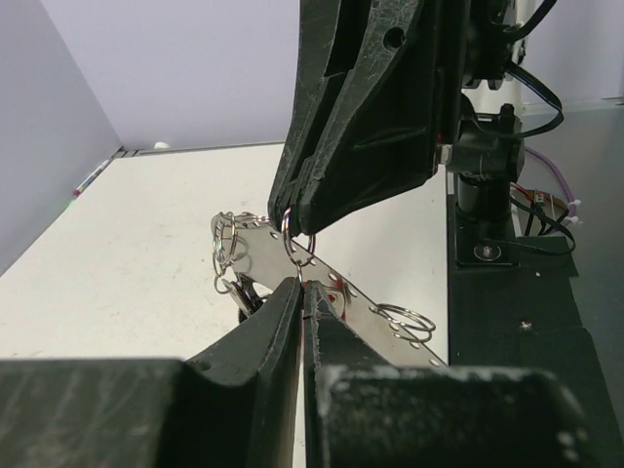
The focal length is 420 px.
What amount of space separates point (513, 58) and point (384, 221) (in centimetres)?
31.7

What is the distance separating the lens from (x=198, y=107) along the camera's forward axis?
0.900 metres

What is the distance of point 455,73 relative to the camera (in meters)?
0.187

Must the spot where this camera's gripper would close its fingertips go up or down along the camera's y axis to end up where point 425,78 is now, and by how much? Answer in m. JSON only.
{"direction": "up", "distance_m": 0.083}

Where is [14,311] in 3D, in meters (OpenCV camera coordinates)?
(-0.438, 0.114, 0.621)

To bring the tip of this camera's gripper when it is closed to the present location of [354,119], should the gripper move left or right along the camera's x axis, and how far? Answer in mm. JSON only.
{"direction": "right", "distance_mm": 18}

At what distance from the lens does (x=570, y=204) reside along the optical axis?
1.727 ft

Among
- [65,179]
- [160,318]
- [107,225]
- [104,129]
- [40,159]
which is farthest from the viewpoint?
[104,129]

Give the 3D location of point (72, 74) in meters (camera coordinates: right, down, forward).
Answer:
(-0.499, -0.333, 0.885)

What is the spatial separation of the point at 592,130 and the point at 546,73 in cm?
12.6

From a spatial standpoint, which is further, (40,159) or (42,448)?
(40,159)

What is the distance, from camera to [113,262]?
2.159ft

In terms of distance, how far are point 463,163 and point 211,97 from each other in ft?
1.946

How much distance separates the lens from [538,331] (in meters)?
0.412

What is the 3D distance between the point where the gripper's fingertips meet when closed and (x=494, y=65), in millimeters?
229

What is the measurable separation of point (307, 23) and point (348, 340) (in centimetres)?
14.1

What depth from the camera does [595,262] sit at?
46.2cm

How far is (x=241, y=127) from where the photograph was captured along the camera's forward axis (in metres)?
0.906

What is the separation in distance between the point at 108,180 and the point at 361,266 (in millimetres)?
607

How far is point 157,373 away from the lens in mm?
34

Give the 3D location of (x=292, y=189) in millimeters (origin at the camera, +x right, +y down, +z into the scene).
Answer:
(-7, -16, 153)

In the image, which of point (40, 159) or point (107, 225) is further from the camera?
point (40, 159)

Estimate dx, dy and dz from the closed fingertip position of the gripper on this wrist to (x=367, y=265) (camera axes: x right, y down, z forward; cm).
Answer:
(7.3, 2.2, 38.6)

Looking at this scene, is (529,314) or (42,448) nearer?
(42,448)

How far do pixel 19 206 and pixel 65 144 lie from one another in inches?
6.53

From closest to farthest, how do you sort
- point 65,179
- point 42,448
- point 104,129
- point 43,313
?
point 42,448 → point 43,313 → point 65,179 → point 104,129

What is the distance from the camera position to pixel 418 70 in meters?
0.173
